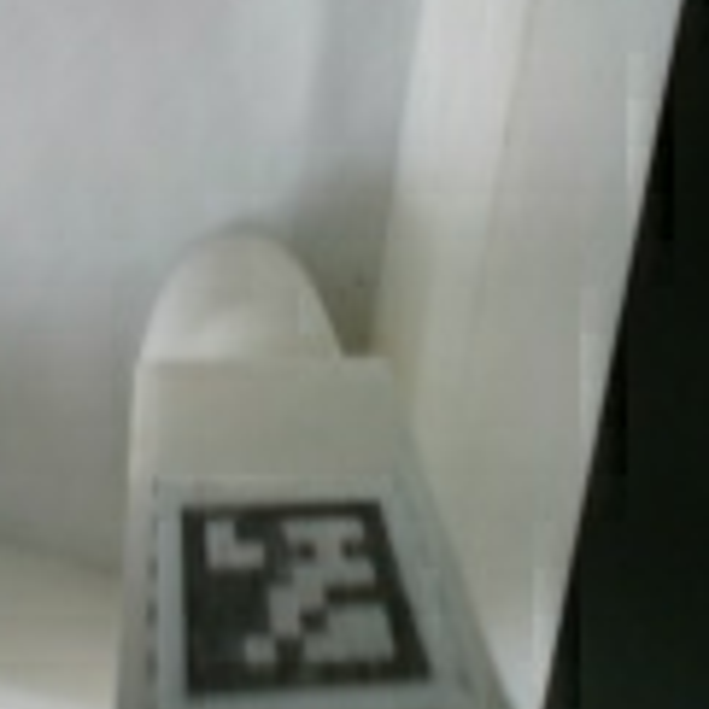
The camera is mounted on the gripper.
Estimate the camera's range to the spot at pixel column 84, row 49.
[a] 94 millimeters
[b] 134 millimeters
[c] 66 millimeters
b
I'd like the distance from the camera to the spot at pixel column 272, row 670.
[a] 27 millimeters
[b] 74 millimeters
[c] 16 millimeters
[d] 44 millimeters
b
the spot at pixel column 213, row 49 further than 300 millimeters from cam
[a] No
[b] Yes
a
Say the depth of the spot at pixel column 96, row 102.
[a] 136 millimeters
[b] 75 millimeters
a
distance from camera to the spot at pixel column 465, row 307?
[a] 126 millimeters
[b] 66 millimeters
a
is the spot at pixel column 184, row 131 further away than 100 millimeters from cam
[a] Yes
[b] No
a
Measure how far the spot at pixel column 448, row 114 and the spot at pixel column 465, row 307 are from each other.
16 millimeters
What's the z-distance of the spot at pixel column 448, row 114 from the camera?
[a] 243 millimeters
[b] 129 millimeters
b
